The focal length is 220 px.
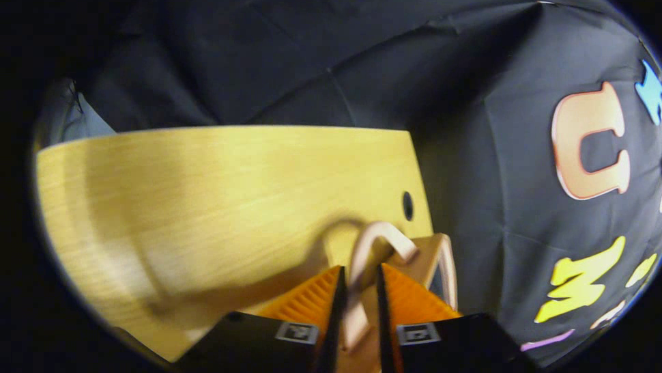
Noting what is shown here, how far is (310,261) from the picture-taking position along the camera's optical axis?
15.6 cm

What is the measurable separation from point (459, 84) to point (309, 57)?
0.33 metres

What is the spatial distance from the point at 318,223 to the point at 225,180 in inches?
3.29

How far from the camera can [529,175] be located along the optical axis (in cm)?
30.4

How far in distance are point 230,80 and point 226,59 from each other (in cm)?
6.9

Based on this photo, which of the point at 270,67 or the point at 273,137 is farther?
the point at 270,67

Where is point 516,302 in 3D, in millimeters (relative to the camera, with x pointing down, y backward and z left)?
(393, -345, -486)

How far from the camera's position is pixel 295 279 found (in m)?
0.14

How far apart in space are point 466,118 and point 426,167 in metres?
0.15

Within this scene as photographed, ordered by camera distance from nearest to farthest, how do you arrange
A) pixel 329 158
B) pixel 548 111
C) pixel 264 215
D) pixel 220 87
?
pixel 264 215 < pixel 329 158 < pixel 548 111 < pixel 220 87

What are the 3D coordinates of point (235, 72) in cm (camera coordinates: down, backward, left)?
(-29.6, -41.2, 24.2)

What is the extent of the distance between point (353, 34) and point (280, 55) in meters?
0.16

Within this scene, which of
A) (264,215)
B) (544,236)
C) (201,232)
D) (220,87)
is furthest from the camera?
(220,87)

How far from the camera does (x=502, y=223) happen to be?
35.8cm

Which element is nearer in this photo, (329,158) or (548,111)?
(329,158)

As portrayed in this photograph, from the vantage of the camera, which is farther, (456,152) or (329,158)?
(456,152)

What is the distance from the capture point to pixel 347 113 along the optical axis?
0.51 m

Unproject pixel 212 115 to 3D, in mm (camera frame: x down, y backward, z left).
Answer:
(-215, -515, 344)

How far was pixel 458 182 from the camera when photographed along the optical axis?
40.0 centimetres

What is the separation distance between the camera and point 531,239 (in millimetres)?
319

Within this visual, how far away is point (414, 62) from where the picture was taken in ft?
1.23

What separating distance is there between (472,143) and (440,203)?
16.6cm

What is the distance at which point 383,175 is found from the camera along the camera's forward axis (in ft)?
0.95
